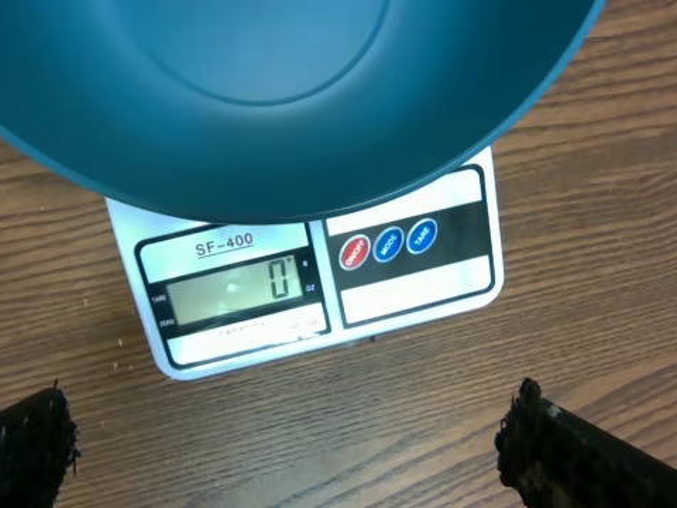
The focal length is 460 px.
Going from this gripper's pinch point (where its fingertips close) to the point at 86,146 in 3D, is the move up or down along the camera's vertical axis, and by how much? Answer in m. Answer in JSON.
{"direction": "up", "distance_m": 0.061}

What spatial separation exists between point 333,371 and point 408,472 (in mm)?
63

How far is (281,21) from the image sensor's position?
0.560 feet

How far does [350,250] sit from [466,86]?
7.7 centimetres

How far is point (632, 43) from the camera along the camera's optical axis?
0.220 metres

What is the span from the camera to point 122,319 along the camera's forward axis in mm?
192

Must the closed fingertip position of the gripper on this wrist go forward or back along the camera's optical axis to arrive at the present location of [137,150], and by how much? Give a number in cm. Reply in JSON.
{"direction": "forward", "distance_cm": 3.5}

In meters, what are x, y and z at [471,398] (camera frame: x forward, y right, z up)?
(0.224, 0.063, -0.069)

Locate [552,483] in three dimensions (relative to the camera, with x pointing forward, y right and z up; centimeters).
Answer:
(8.7, 3.9, -4.2)

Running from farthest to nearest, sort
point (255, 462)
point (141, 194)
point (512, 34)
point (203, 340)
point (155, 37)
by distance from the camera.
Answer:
1. point (255, 462)
2. point (203, 340)
3. point (155, 37)
4. point (512, 34)
5. point (141, 194)

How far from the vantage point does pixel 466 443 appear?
0.226 meters

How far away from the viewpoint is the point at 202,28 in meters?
0.166

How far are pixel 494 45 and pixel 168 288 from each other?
0.461 ft

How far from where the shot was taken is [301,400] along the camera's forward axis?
210mm

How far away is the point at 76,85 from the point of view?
13.1 centimetres

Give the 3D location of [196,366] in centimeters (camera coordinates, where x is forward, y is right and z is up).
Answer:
(18.7, -5.9, -4.7)

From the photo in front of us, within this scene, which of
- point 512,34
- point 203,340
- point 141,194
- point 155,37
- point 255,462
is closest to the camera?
point 141,194

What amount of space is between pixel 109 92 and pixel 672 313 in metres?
0.269

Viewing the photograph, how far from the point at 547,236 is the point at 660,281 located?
6.4 centimetres

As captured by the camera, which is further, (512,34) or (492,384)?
(492,384)

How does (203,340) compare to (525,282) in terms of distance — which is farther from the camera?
(525,282)

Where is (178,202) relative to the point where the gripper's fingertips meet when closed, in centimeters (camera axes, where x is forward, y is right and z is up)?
(0.6, -2.7, 4.6)

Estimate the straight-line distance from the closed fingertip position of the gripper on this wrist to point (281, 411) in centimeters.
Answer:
12.2

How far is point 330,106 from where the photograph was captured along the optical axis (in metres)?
0.171

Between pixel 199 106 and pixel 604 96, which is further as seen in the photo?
pixel 604 96

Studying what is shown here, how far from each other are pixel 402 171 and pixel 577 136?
144mm

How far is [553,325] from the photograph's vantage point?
22.8cm
